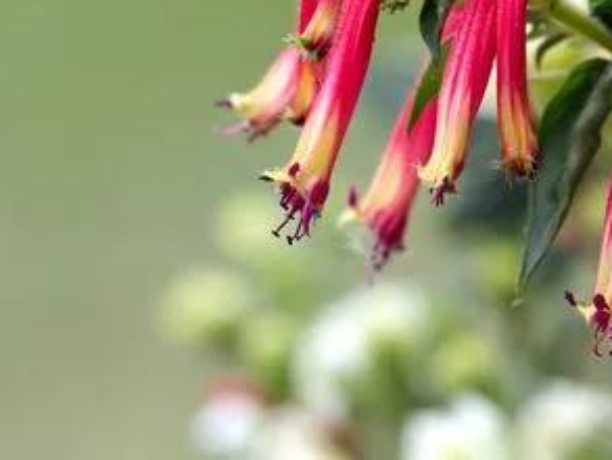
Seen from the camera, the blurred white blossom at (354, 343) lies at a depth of 0.368 m.
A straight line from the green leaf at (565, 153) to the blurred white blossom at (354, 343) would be 0.133 m long.
